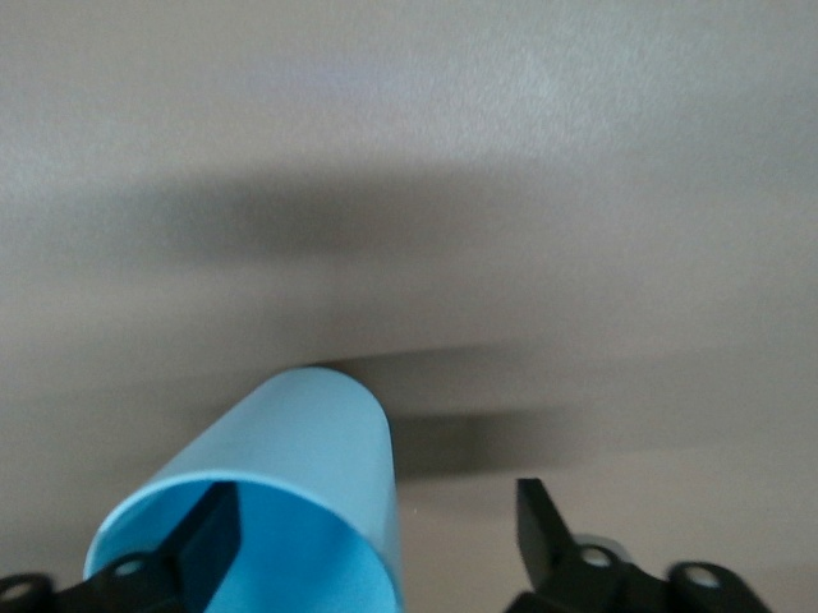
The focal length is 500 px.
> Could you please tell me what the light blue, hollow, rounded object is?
It is a cup.
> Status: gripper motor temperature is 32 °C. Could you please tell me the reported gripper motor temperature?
The gripper motor temperature is 32 °C.
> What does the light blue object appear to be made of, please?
It appears to be made of plastic.
> From the wrist cam's point of view, where is the cup @ (308, 441) relative to the gripper's aim, horizontally and vertically? Use a full sentence.
Aligning the claw with the cup @ (308, 441) in the end effector's frame takes 1.8 cm left and 2.7 cm up.
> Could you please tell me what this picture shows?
A light blue cup is at a gripper with black fingers, one of which reaches into the cup's open end, against a smooth, greyish surface with soft shadows.
